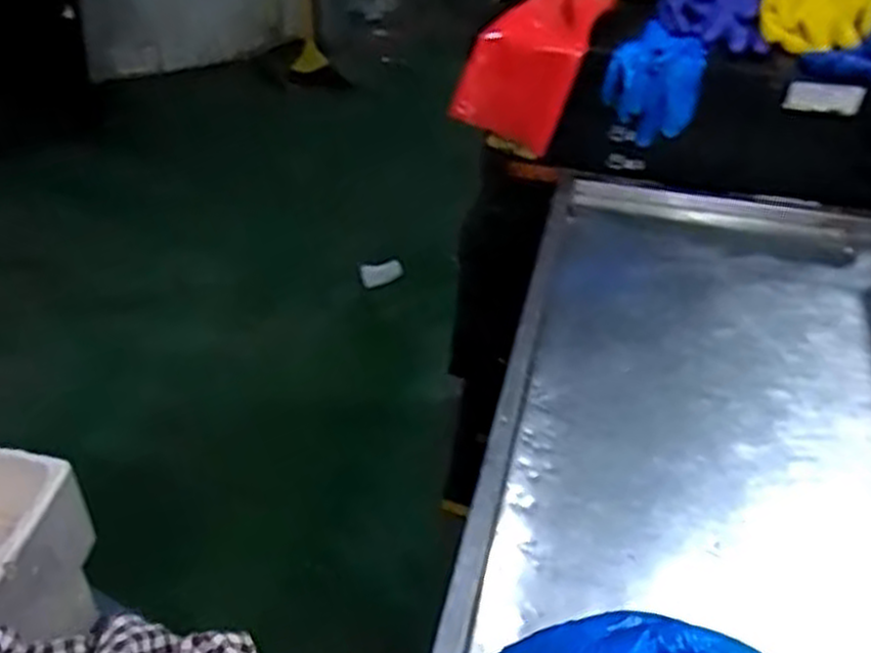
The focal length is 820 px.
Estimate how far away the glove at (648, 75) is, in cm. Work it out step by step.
Opposite edges: (616, 117), (703, 44)
Real size ≈ 14.9 cm
Size in the image = √((703 − 616)² + (117 − 44)²) = 114 px
Depth = focal length × real size ÷ size in the image = 820 × 14.9 ÷ 114 = 107.2 cm
